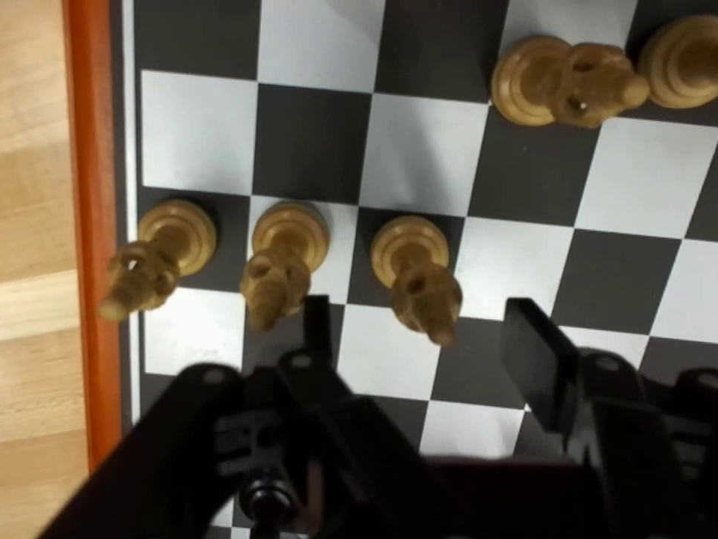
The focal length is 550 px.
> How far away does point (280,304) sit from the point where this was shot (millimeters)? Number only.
161
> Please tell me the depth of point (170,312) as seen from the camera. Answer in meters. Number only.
0.216
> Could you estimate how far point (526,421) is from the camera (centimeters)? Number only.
23.8
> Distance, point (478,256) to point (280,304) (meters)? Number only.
0.086
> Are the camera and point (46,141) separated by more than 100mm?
yes
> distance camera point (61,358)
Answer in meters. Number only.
0.243
